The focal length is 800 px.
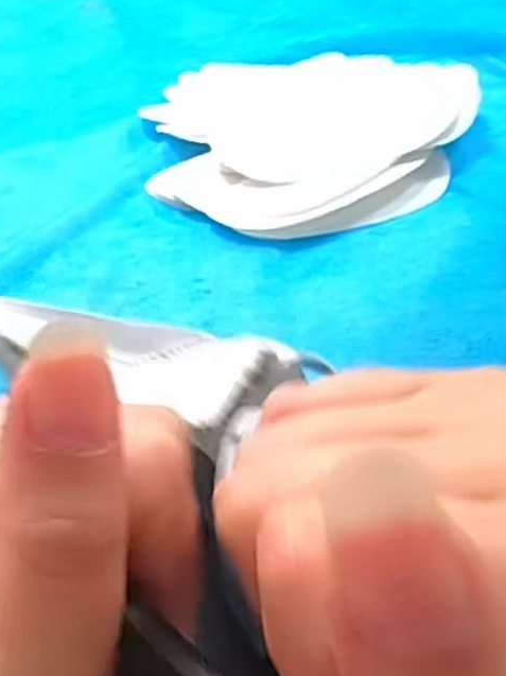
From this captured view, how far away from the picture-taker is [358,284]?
494 mm

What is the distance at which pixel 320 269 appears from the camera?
511mm

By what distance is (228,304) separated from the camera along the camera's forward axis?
488mm

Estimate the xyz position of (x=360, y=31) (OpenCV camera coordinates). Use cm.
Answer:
(8.2, -24.5, 70.6)

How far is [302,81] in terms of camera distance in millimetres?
629

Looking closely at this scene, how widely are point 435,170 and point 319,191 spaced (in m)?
0.086

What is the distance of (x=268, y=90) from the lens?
2.017 feet

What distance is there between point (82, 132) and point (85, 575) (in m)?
0.549

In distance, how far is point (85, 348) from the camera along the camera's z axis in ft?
0.346

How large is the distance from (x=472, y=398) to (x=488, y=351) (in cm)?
33.5

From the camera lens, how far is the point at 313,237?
0.539 meters

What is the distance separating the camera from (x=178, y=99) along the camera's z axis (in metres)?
0.615

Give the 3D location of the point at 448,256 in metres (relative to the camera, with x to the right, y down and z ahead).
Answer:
(0.113, -0.045, 0.505)

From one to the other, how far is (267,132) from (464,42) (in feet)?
0.713

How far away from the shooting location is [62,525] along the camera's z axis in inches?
4.08

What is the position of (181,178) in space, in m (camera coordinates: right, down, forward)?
(-0.051, -0.106, 0.560)

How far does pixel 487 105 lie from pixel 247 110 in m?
0.180

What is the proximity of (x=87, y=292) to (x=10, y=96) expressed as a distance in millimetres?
244
